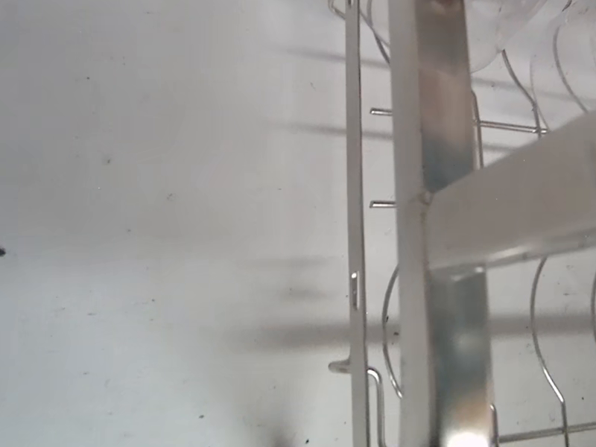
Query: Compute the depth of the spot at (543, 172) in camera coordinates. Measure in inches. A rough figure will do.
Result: approx. 2 inches
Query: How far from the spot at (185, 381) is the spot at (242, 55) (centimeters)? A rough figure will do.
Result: approx. 14 centimeters
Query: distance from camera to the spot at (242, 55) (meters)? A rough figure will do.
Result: approx. 0.25 meters
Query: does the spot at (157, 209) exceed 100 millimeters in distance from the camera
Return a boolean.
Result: true
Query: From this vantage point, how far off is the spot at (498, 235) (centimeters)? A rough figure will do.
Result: approx. 7 centimeters
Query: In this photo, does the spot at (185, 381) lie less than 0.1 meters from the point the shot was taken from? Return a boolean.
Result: false
